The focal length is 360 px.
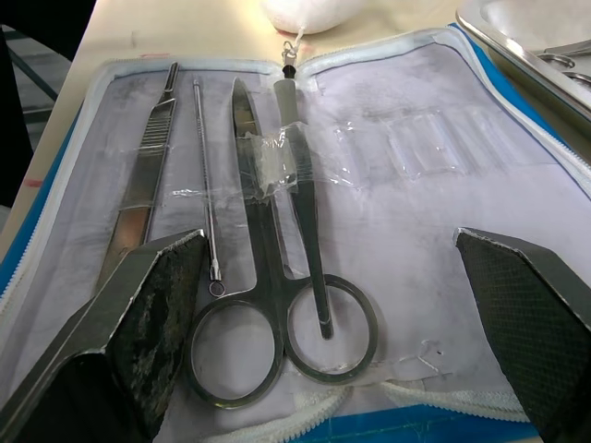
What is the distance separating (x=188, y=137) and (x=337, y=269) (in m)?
0.077

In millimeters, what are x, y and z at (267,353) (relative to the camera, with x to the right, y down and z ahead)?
(-6, 31, 84)

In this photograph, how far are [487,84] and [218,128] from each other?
111mm

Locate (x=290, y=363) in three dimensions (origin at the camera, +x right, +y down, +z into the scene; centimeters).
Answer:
(-0.1, 3.3, 8.3)

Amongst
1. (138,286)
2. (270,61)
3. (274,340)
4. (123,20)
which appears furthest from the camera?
(123,20)

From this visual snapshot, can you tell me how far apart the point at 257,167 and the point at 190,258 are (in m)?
0.047

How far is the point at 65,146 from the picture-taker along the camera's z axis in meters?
0.126

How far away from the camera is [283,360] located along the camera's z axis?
8.3 cm

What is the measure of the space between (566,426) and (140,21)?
275 millimetres

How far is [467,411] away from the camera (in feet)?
0.245

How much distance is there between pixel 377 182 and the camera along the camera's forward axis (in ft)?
0.385

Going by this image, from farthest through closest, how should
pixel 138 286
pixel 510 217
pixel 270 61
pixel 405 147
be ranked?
pixel 270 61, pixel 405 147, pixel 510 217, pixel 138 286

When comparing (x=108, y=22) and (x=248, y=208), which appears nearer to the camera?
(x=248, y=208)

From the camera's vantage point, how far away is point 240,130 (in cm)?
12.9

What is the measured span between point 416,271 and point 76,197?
0.106 meters

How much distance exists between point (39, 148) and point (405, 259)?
0.476ft

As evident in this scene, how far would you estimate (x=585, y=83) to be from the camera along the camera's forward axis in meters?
0.161

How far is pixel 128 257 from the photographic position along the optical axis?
74 millimetres

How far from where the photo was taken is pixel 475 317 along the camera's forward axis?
0.088 meters

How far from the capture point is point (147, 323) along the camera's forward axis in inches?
2.53

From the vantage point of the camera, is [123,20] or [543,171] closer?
[543,171]

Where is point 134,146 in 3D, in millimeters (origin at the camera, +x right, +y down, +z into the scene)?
(-58, -27, 131)

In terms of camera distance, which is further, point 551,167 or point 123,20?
point 123,20
